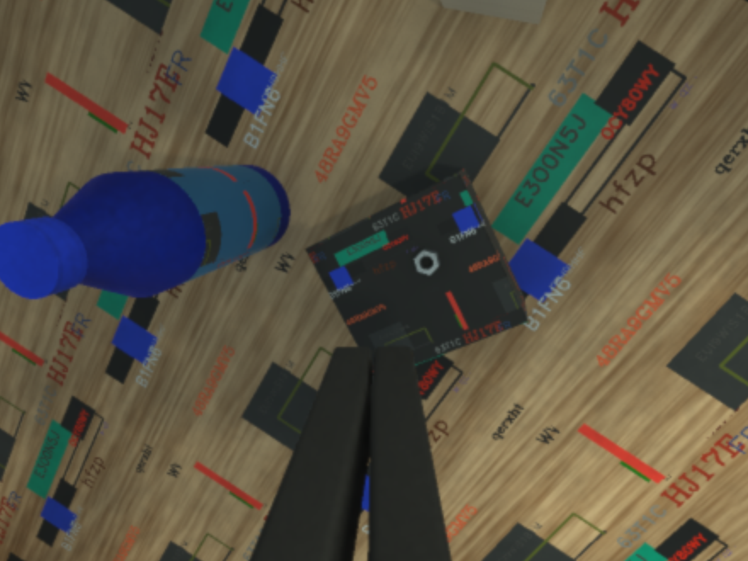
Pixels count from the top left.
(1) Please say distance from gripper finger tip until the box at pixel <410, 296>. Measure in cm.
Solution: Measured at the fingertips, my distance to the box at pixel <410, 296> is 15.3 centimeters.
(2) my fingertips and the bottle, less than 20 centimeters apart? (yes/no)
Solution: Yes
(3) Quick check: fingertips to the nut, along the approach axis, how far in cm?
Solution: The approach-axis offset between the TCP and the nut is 13.7 centimeters.
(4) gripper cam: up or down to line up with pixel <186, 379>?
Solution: To be aimed dead at pixel <186, 379>, I should move in my camera view down.
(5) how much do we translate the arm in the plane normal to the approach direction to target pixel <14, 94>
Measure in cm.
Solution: Pointing the fingers straight at pixel <14, 94> calls for a shift of 28.4 centimeters to the left and 2.5 centimeters up.
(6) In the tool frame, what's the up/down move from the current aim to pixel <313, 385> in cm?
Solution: To line the gripper up with pixel <313, 385> in its own frame, it must move 17.4 centimeters down.
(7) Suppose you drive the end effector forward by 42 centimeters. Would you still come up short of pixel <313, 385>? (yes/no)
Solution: No
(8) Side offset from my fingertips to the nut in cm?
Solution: The off-center distance of the nut from the gripper centerline is 2.0 centimeters to the right.
